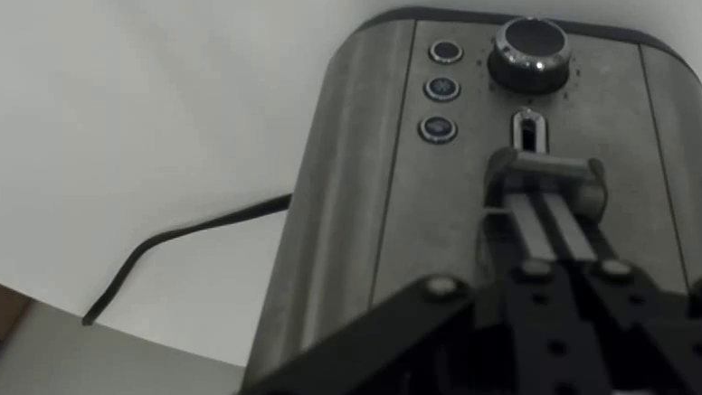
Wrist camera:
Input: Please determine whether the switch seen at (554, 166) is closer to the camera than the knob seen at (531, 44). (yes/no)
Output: yes
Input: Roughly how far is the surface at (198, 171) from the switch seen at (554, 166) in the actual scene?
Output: 21.7 cm
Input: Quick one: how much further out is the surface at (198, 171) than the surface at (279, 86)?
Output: 4.8 cm
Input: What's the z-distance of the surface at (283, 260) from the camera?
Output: 19.1 cm
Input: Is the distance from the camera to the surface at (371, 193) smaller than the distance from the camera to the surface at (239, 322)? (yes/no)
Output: yes
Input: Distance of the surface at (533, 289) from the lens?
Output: 12.1 cm
